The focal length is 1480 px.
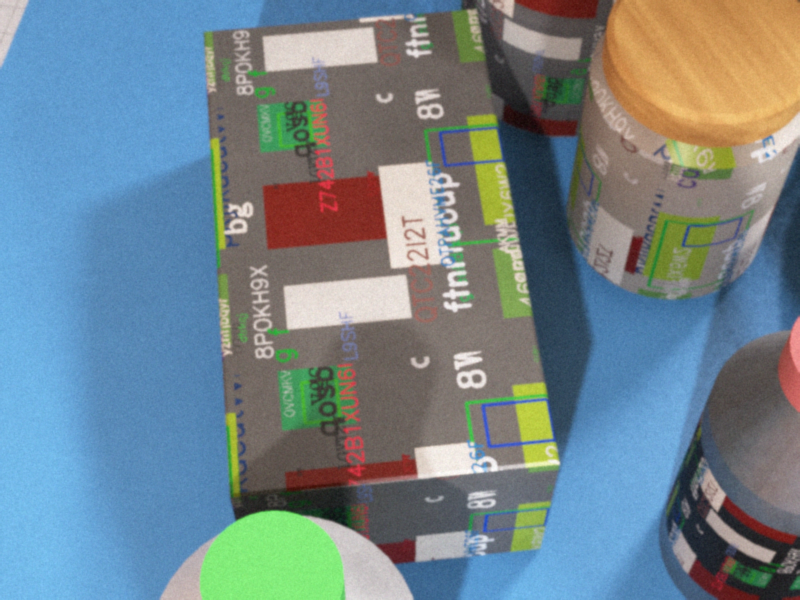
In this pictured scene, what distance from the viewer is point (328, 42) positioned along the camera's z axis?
1.575 feet

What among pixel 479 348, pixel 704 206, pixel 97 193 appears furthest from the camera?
pixel 97 193

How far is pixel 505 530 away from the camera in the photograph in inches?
17.40

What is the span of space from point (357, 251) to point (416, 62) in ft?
0.244

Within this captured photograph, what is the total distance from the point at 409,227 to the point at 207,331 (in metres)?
0.093

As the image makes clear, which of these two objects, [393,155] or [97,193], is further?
[97,193]

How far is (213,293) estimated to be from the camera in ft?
1.661

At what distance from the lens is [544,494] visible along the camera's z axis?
1.383ft

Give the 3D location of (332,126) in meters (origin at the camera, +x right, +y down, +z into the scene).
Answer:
(-0.021, -0.054, 0.462)

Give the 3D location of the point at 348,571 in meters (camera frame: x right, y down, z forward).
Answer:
(-0.012, 0.061, 0.332)

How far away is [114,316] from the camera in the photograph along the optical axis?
502 millimetres

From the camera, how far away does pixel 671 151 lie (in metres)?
0.435

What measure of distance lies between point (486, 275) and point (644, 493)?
0.093 meters

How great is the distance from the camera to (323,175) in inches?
17.83

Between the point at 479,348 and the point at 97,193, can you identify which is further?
the point at 97,193

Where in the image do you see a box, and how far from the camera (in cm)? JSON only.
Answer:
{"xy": [375, 287], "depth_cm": 43.2}

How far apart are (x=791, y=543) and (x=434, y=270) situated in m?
0.127

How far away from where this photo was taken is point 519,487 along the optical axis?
41.5 cm
